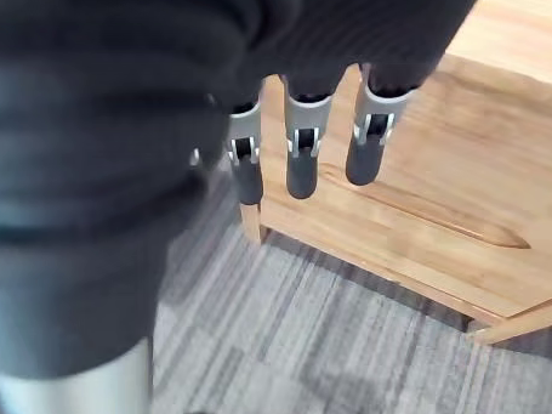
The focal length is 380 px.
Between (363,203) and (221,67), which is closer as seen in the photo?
(221,67)

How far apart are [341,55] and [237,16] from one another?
0.102ft

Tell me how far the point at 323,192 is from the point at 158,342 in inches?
15.37

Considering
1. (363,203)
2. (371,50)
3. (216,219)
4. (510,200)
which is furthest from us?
(216,219)

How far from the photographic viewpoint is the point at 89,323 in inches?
2.37

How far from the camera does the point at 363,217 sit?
0.480 m

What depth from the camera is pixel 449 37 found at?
93 millimetres

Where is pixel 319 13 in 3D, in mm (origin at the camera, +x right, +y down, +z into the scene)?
(7, -32, 71)

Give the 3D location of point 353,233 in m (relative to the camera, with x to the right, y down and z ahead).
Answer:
(0.103, 0.037, 0.526)

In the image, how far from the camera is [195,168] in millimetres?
65

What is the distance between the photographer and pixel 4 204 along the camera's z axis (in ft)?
0.157

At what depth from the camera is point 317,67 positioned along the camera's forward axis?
0.084 m

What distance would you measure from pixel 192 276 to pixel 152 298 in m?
0.636

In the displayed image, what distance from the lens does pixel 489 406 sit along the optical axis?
60.5 cm

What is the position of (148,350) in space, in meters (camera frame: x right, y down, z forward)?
(-0.027, 0.030, 0.076)

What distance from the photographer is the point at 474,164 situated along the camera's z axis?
331 mm

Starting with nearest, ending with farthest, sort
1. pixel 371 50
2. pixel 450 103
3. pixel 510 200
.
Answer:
1. pixel 371 50
2. pixel 450 103
3. pixel 510 200

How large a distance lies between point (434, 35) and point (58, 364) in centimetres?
9.7

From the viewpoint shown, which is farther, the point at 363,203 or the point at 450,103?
the point at 363,203

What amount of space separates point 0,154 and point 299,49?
0.054m

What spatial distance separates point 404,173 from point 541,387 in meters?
0.495

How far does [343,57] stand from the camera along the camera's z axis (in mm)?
84

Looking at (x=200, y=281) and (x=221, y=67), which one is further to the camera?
(x=200, y=281)
